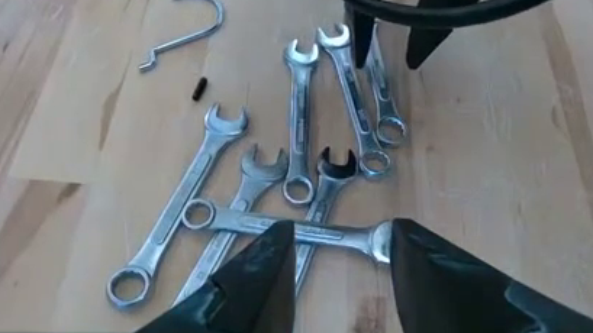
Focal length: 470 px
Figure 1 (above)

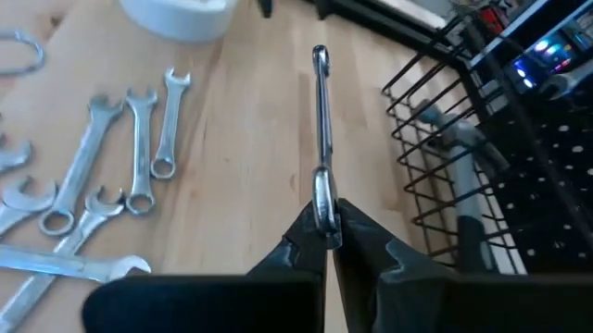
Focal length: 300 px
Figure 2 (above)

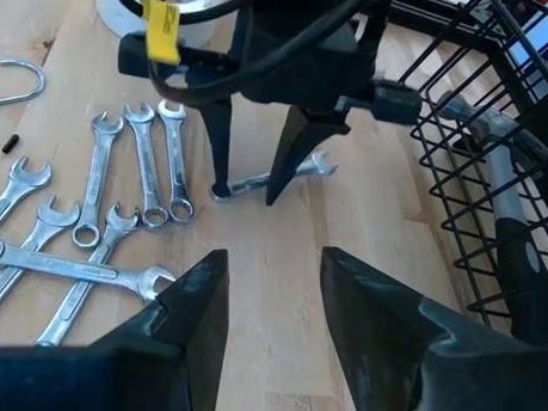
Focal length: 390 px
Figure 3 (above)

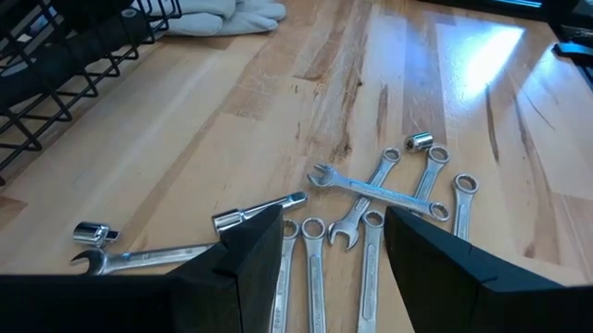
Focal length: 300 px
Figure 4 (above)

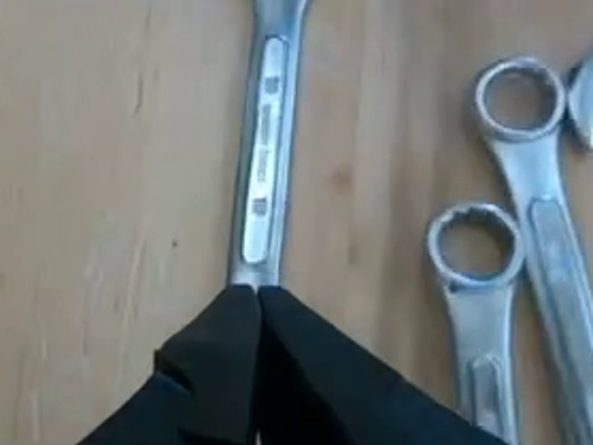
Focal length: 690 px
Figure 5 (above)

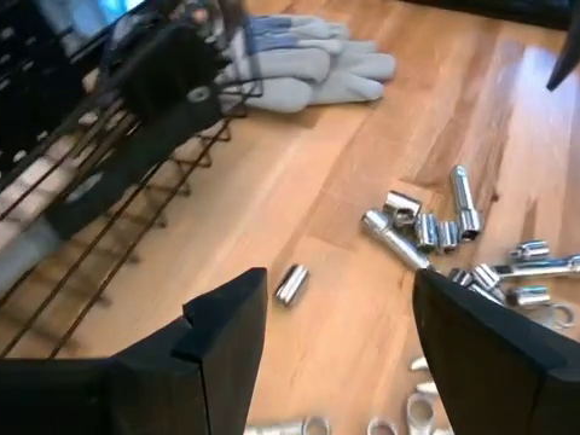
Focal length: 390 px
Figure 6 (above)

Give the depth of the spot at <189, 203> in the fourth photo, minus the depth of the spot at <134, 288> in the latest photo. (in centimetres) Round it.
-5

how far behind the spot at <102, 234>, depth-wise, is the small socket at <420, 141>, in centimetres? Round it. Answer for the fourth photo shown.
7

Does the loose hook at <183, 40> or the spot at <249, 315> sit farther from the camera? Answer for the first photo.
loose hook at <183, 40>

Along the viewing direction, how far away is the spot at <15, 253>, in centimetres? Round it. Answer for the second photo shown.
16

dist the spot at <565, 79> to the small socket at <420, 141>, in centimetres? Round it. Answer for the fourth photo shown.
28

